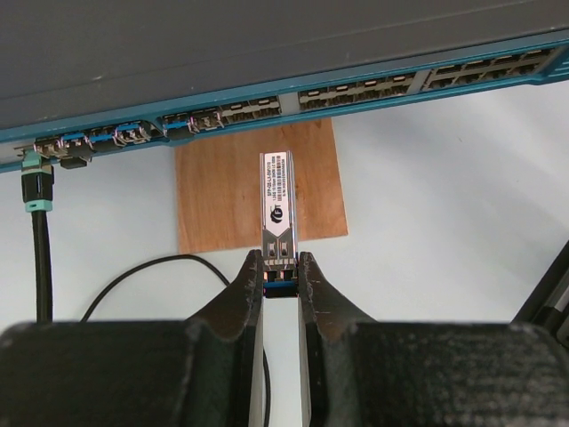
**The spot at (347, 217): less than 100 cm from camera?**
yes

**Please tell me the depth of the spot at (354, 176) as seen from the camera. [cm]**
47.1 cm

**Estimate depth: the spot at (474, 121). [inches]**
18.7 in

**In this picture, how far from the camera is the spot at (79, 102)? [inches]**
6.6 in

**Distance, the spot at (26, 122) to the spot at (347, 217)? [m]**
0.362 m

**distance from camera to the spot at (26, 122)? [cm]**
16.9 cm

